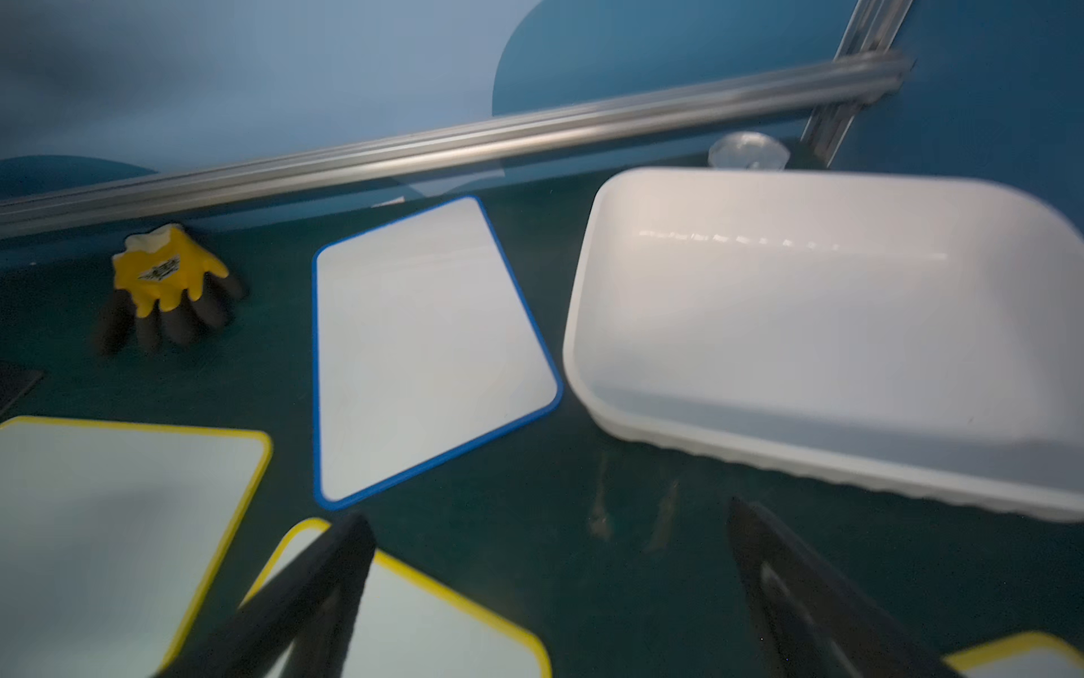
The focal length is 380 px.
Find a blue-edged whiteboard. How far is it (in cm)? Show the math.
Position in the image: (423, 352)
Opposite edges: (313, 387), (522, 292)
Span in pixels = sqrt((522 - 313)^2 + (387 - 292)^2) = 230 px
Actual span ≈ 22.1 cm
Distance = focal length * actual span / span in pixels = 380 * 22.1 / 230 = 36.5 cm
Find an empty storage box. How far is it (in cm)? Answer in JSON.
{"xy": [821, 352], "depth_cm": 32.0}
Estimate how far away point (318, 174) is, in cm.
44.1
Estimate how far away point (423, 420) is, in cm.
33.3
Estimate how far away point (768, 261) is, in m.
0.373
